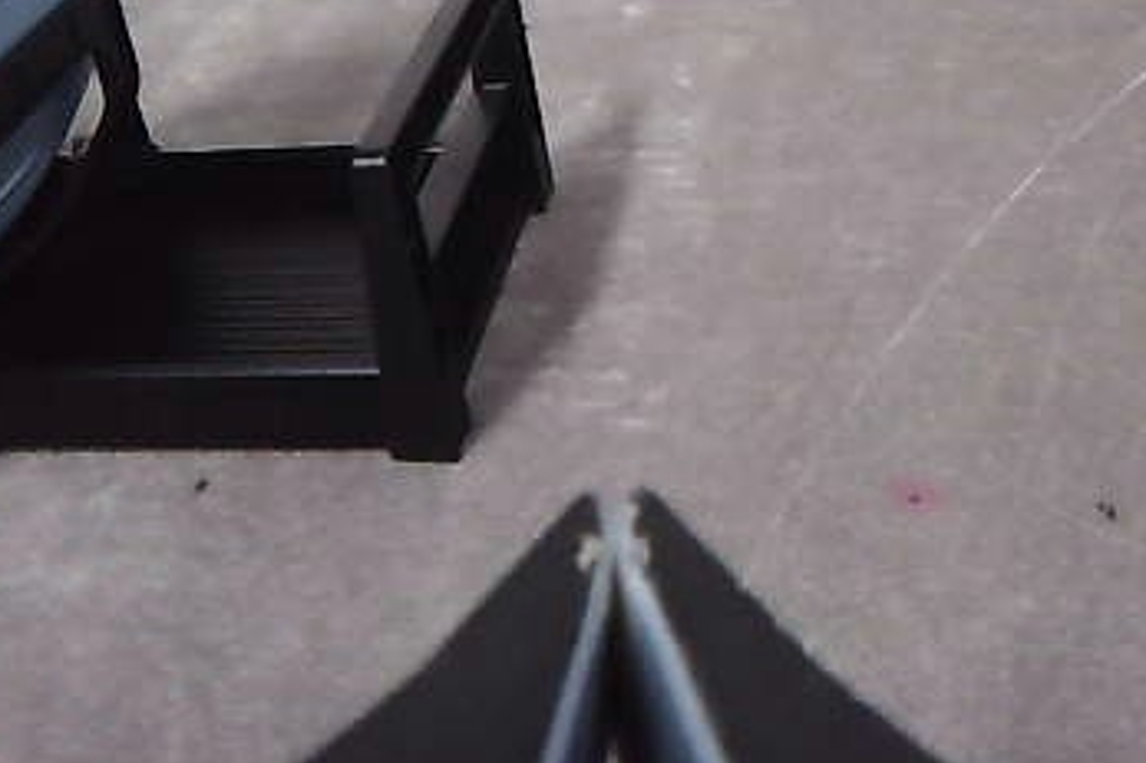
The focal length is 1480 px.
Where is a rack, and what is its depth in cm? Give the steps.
Position in the image: (176, 295)
Opposite edges: (42, 18), (42, 447)
Apparent size = 447 - 18 = 429 px
Actual size ≈ 10.9 cm
Distance from the camera = focal length · actual size / apparent size = 1480 · 10.9 / 429 = 37.6 cm
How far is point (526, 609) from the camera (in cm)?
10.4
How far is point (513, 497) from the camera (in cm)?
32.3
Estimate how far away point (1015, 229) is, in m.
0.382
